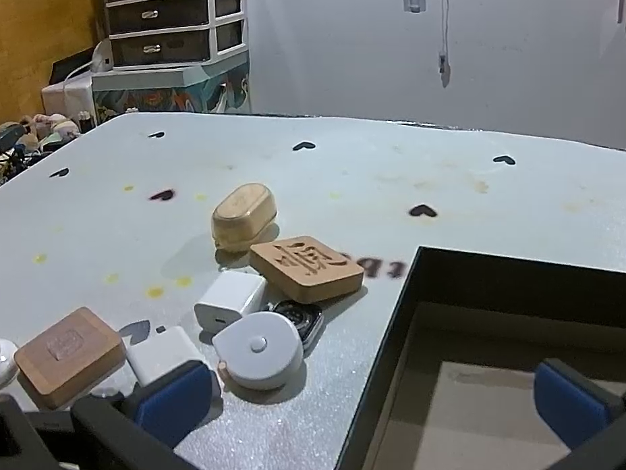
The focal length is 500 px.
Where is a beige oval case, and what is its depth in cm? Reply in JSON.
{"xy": [244, 214], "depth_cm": 41.2}
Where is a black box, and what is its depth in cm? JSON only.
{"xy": [446, 421], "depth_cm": 27.5}
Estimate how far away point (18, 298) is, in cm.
36.6
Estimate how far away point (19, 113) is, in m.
1.101
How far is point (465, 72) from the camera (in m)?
1.190
